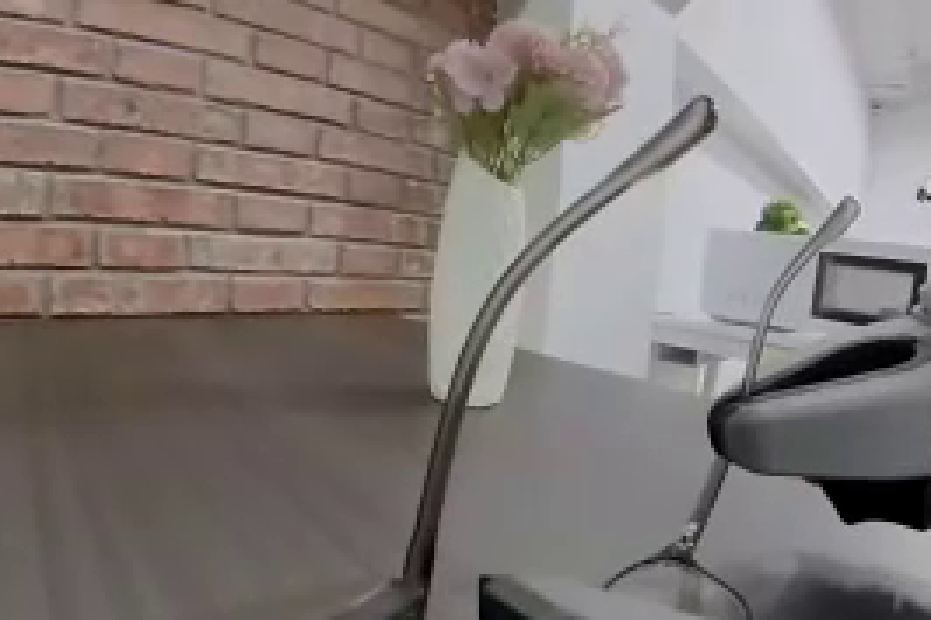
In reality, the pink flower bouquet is 13 cm wide.
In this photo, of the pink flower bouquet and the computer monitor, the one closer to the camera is the pink flower bouquet.
